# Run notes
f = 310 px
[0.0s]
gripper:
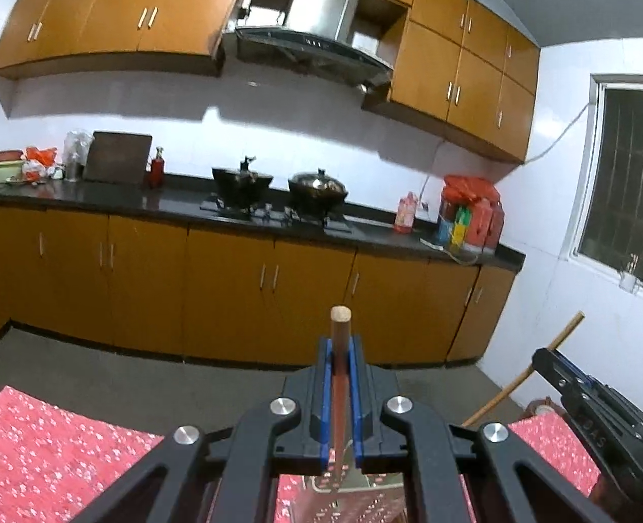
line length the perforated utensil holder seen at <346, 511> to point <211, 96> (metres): 1.86
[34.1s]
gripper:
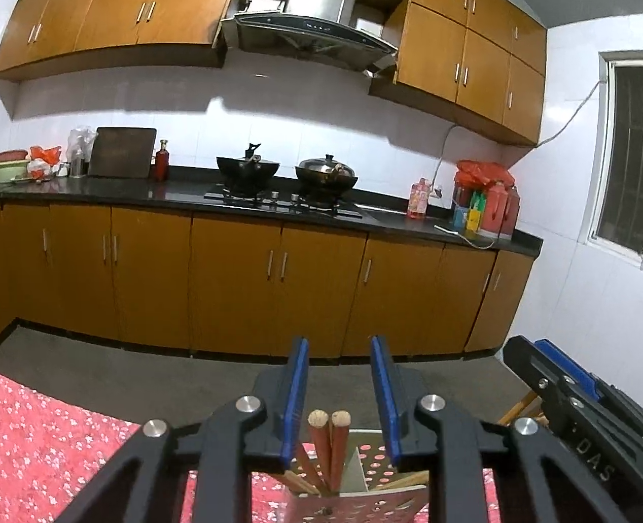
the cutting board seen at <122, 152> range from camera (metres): 1.42
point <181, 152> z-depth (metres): 1.55
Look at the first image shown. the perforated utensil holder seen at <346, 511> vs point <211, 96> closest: perforated utensil holder seen at <346, 511>
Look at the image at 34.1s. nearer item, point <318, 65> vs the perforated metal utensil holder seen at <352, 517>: perforated metal utensil holder seen at <352, 517>
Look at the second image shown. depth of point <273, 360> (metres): 1.49
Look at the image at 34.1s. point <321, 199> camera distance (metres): 1.50
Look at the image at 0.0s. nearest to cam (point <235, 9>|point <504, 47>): point <235, 9>
